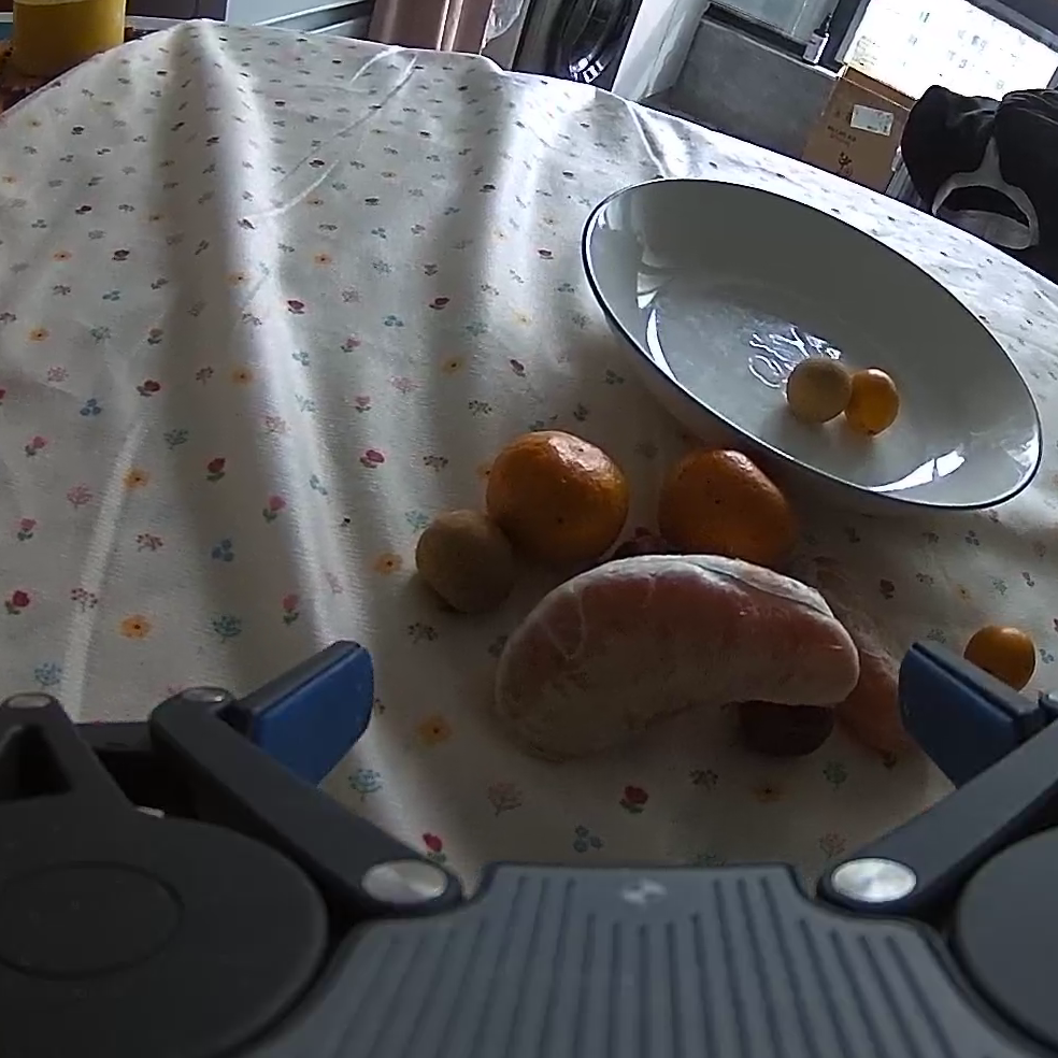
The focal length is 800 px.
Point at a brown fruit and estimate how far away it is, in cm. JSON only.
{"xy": [466, 559], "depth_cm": 20.3}
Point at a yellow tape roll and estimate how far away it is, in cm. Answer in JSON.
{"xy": [68, 22], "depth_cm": 33.8}
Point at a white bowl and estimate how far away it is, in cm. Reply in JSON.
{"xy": [973, 341], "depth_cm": 36.3}
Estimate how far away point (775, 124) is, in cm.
267.8
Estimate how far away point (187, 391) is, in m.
0.228
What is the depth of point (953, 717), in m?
0.114
